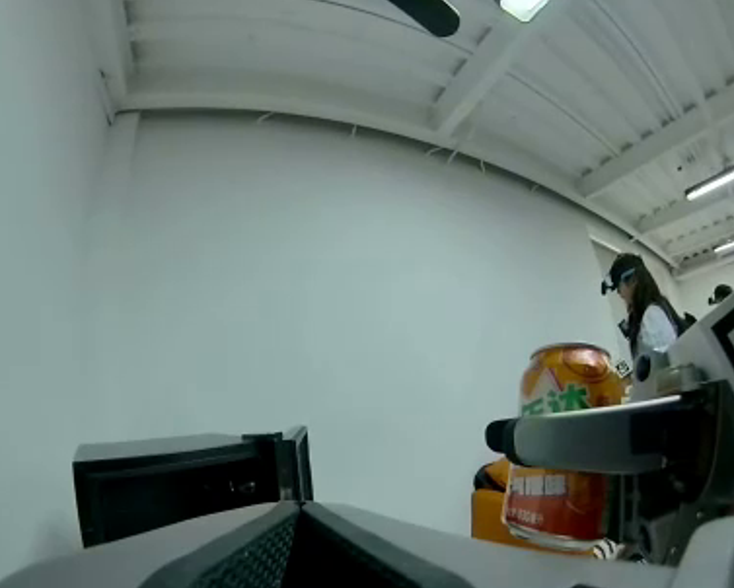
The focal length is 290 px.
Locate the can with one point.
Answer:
[559, 505]

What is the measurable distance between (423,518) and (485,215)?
1.95 m

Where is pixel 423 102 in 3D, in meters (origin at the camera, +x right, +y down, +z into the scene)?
(0.417, -1.281, 1.912)

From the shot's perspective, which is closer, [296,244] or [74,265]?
[74,265]

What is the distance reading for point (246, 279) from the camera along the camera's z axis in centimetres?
125.0

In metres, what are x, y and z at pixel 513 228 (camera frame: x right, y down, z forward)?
(1.088, -0.501, 2.215)

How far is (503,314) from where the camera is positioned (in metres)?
1.89

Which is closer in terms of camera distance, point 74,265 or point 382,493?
point 74,265

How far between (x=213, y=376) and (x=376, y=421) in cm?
77.6

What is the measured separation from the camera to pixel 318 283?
139.5cm

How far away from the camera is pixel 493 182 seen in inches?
90.86

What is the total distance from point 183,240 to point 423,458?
61.95 inches

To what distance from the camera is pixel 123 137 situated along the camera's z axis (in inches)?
45.86

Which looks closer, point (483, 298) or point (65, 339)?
point (65, 339)

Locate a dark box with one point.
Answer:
[182, 489]

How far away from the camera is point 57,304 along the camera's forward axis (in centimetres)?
69.0

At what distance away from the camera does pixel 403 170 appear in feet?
6.25

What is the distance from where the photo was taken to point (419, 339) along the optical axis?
1545mm

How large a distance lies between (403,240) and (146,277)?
133.0 cm
